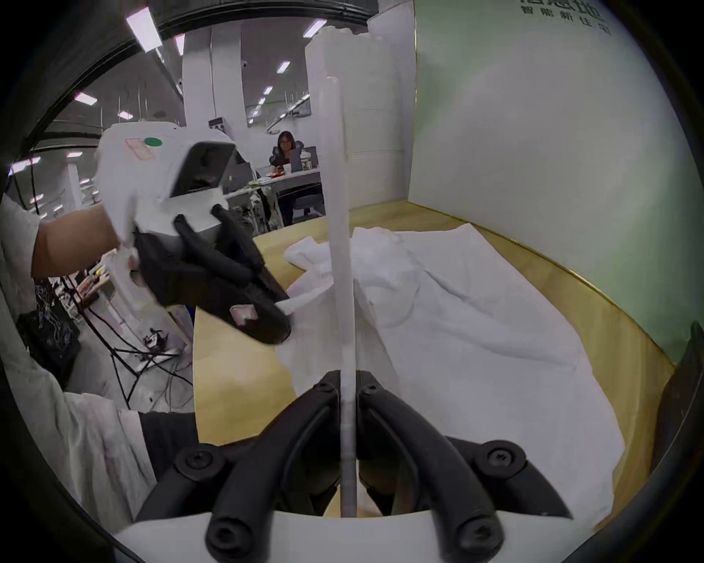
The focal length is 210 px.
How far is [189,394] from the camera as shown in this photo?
2.985 feet

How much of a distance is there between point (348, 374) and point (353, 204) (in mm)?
687

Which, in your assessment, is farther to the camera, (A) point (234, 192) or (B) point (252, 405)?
(A) point (234, 192)

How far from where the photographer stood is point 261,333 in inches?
4.84

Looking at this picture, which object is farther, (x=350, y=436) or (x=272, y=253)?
(x=272, y=253)

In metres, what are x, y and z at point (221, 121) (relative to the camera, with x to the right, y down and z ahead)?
(-2.000, -2.462, 2.148)

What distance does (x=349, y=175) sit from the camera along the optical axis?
64.4 cm

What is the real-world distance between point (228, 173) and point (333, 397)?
1753 millimetres

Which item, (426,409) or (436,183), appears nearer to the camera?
(426,409)

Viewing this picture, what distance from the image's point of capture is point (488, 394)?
0.559 ft

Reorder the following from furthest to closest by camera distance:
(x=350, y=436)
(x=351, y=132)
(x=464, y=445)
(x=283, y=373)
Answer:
1. (x=351, y=132)
2. (x=283, y=373)
3. (x=350, y=436)
4. (x=464, y=445)

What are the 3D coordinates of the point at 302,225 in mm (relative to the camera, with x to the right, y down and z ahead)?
(-152, -173, 612)

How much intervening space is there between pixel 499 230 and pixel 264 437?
632mm

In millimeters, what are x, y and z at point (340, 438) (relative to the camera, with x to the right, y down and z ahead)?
(-5, 70, 76)

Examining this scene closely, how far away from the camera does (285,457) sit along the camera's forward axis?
1.75 inches

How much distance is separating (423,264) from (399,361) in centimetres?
21.0

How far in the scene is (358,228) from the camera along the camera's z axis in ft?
1.68

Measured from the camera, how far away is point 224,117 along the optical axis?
7.022ft

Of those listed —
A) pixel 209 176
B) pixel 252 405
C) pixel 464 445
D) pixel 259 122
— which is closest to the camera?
pixel 464 445

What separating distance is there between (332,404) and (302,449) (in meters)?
0.03

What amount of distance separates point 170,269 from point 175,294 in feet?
0.05

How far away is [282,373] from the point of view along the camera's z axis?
22.0 centimetres

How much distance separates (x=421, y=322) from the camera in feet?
0.86
